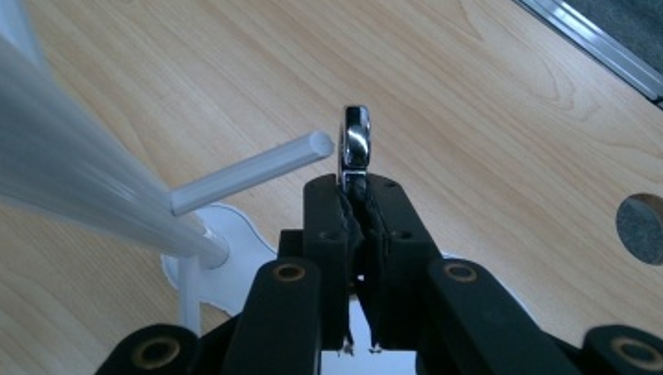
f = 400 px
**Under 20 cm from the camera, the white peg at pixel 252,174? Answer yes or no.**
yes

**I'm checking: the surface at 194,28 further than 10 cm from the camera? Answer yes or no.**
yes

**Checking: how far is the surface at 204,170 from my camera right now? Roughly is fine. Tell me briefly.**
Roughly 26 cm from the viewpoint.

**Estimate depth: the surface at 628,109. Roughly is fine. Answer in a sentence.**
I'd estimate 30 cm.

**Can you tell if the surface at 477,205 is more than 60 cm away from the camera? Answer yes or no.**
no

